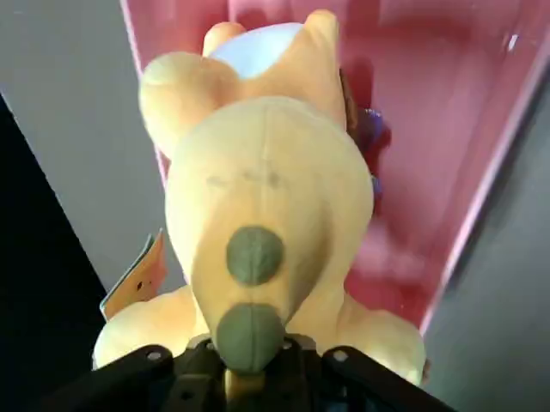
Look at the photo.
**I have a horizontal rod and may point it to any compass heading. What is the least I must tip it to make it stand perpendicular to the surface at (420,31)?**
89 degrees

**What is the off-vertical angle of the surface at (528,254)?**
90 degrees

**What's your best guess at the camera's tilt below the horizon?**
46 degrees

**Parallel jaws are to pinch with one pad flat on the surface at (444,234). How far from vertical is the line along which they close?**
23 degrees

